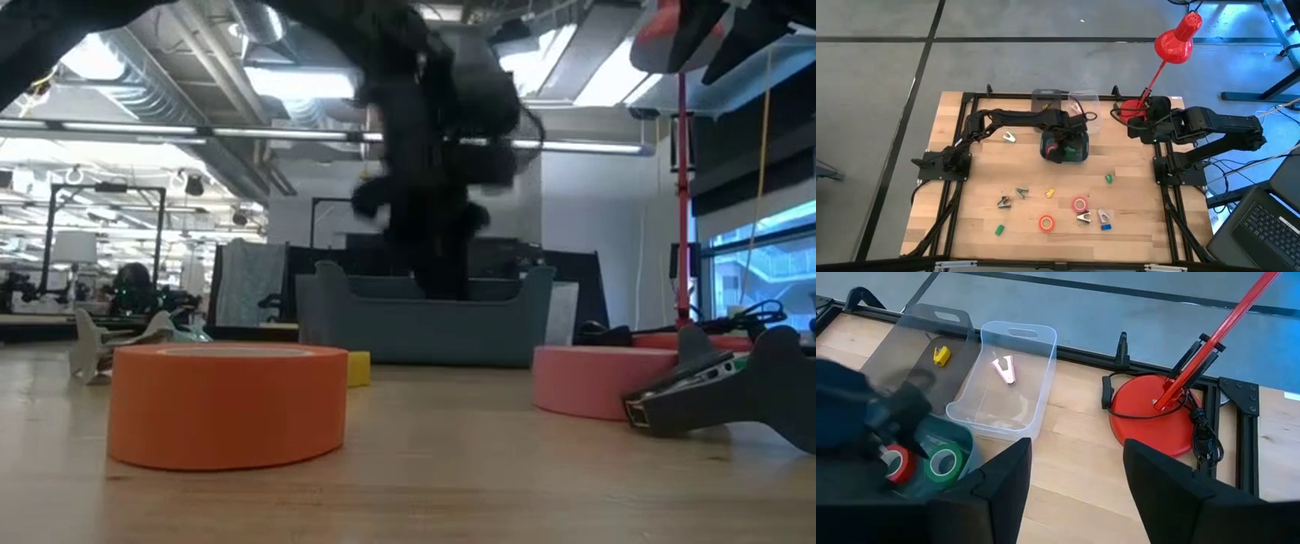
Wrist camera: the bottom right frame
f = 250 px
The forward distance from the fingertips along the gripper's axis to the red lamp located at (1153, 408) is 0.244 meters.
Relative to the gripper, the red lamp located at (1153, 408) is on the right.
